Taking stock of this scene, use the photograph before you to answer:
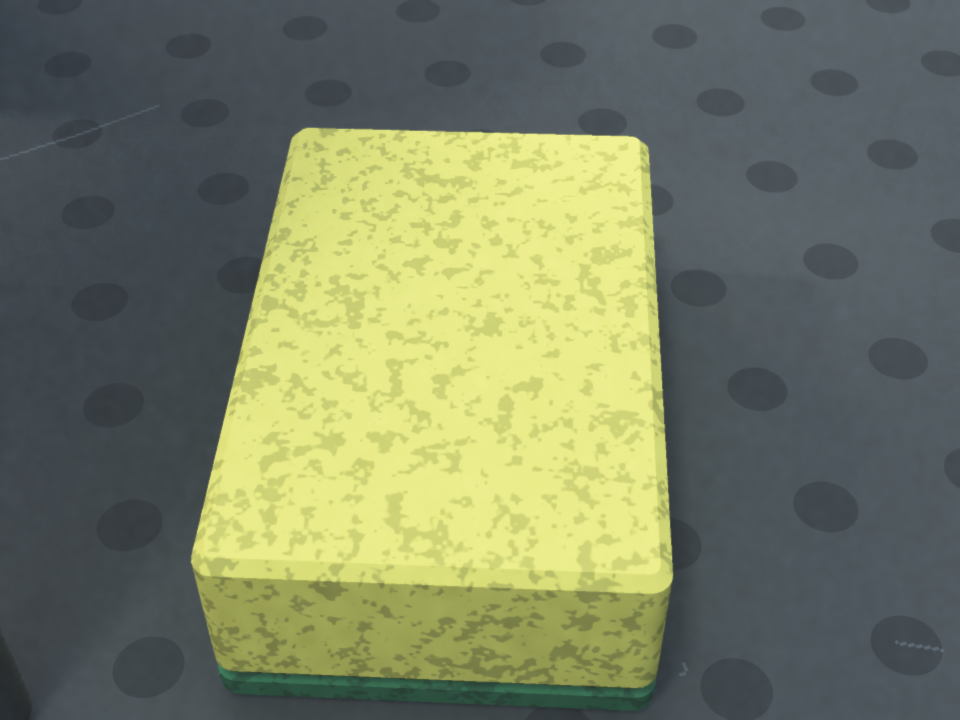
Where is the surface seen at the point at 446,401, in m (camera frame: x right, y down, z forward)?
(-0.005, 0.007, 0.227)

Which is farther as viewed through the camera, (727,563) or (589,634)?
(727,563)

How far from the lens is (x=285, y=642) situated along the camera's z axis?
21.7 centimetres

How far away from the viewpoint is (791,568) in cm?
24.8

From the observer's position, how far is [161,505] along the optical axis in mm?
258

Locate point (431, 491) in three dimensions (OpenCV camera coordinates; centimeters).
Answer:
(-0.7, 2.0, 21.4)

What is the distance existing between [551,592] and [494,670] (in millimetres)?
23

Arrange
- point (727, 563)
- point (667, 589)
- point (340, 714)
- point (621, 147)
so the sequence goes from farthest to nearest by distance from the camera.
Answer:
point (621, 147)
point (727, 563)
point (340, 714)
point (667, 589)

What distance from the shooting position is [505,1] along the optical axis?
38.1cm

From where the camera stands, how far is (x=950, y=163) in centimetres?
33.0

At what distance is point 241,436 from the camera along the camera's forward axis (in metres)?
0.22

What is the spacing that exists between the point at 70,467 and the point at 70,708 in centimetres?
5.3

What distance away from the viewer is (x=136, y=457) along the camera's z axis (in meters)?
0.27

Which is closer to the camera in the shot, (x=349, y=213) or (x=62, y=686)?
(x=62, y=686)

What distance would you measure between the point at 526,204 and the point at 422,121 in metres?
0.09

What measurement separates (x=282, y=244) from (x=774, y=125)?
14.3 cm

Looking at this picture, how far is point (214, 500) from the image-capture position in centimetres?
21.3
